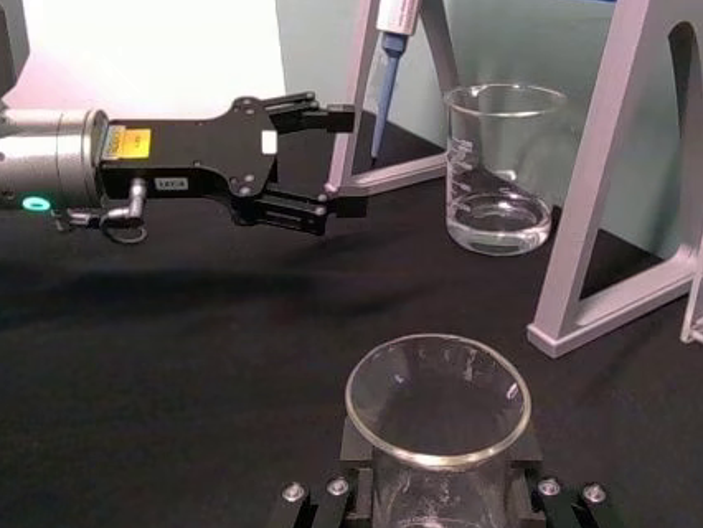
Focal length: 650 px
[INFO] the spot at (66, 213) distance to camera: 38.9 cm
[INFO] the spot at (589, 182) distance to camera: 35.6 cm
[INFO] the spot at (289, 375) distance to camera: 39.7 cm
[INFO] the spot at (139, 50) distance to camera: 96.3 cm
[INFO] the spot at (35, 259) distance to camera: 54.2 cm
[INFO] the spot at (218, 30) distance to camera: 100.0 cm
